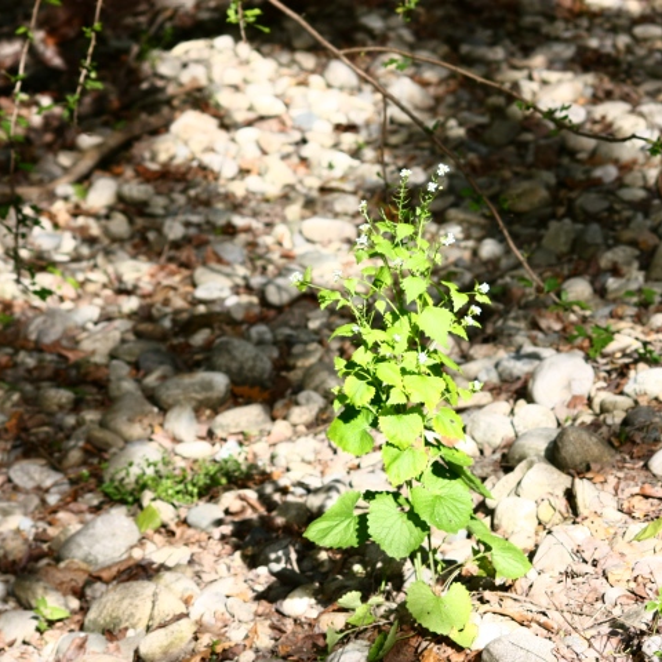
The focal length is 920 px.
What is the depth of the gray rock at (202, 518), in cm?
369.5
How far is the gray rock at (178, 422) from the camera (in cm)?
423.4
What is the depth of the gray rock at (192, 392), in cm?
436.3
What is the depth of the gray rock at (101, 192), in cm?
573.4
